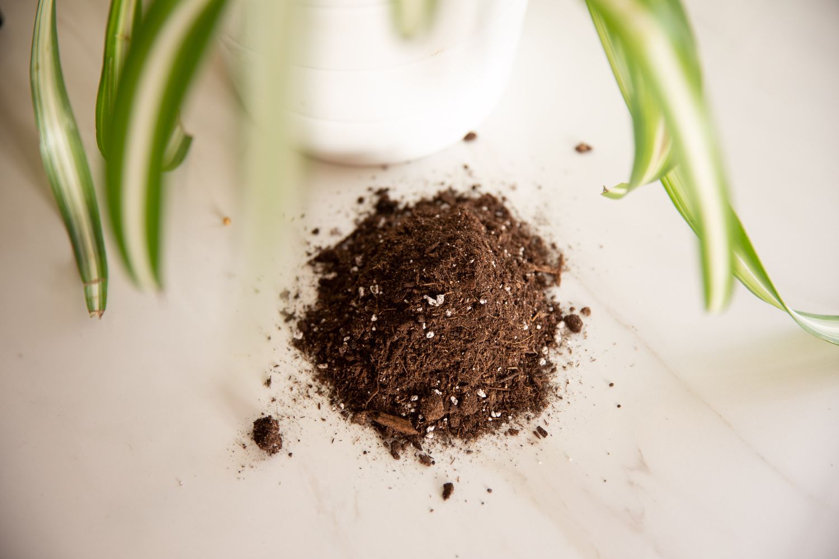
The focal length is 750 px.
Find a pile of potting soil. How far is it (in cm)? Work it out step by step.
Position in the image: (436, 319)
Opposite edges: (305, 354), (559, 279)
Span in pixels = √((559 - 305)² + (354 - 279)²) = 265 px
Actual span ≈ 10.5 cm
Depth = focal length · actual span / span in pixels = 750 · 10.5 / 265 = 29.7 cm
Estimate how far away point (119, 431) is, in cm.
30.5
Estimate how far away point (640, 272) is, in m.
0.33
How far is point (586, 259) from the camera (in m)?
0.33
